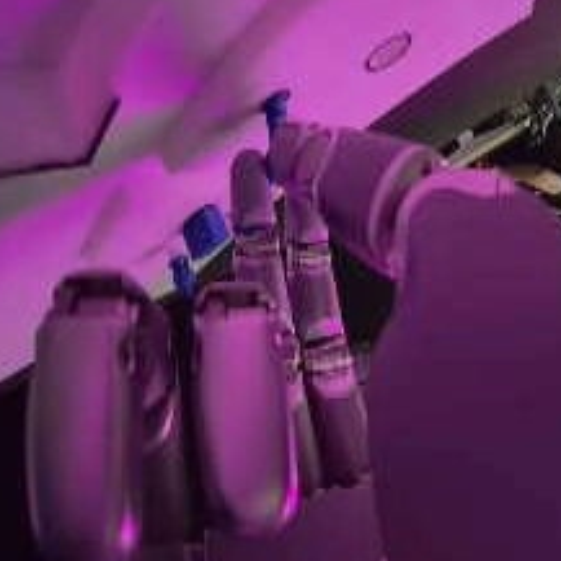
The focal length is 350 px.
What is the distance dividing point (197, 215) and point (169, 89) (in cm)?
9.3

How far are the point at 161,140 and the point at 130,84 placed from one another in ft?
0.103

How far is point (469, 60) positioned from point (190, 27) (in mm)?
209

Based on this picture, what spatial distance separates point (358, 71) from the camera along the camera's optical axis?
0.135m

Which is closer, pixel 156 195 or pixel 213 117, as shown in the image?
pixel 213 117

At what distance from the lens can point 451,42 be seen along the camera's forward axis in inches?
6.17

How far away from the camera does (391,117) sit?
244mm

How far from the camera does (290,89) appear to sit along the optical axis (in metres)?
0.123

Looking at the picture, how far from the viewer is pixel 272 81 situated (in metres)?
0.112

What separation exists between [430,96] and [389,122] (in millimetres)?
38

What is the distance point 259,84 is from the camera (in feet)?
0.360

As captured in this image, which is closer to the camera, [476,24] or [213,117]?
[213,117]

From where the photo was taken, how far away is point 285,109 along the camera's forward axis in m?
0.120

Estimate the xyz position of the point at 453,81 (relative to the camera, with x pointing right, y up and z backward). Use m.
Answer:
(0.129, 0.127, -0.230)

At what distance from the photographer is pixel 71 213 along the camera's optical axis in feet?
0.398

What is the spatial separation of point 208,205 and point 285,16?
0.357 ft

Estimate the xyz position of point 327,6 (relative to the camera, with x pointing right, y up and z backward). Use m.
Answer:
(0.010, 0.062, -0.087)

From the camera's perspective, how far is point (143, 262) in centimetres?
22.6

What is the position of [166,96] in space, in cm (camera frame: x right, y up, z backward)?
(-3.5, 4.2, -9.6)

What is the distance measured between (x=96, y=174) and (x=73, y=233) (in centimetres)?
3.6
